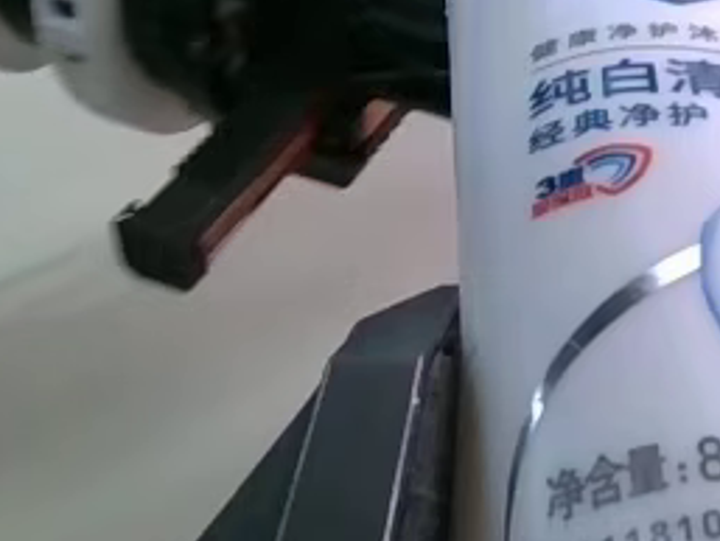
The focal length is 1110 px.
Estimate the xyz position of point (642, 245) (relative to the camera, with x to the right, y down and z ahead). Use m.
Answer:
(0.019, -0.002, 0.072)

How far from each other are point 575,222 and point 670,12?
0.076 ft

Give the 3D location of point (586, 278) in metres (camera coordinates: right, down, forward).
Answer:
(0.015, 0.001, 0.072)

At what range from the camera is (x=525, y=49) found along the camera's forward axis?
0.300 feet

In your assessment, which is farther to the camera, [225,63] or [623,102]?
[225,63]

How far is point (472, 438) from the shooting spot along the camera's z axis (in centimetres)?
7.4

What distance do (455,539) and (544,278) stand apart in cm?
1.8

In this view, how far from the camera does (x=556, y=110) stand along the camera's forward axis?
8.4cm

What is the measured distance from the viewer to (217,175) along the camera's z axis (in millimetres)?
173

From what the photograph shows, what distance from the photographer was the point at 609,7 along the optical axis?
89mm

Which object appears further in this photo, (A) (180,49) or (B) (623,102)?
(A) (180,49)

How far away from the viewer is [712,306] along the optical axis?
67mm

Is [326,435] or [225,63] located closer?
[326,435]

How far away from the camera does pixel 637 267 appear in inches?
2.79

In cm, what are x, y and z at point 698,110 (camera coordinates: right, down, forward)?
(2.5, -1.2, 7.9)

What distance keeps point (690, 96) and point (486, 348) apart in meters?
0.025

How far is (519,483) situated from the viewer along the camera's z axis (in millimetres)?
67

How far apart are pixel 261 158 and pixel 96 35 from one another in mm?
35

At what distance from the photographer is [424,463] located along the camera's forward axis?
0.070 metres
